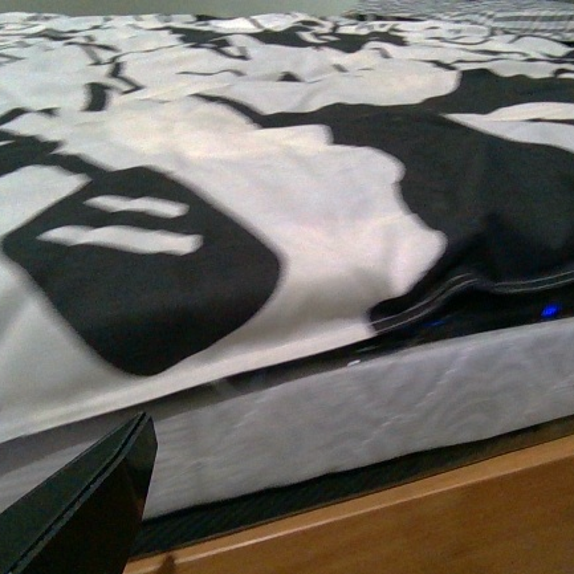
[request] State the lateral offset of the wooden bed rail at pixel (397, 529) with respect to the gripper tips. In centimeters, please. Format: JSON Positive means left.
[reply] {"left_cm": -2.4}
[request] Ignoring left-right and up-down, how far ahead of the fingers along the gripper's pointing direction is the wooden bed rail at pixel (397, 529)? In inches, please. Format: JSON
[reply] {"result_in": 2.7}
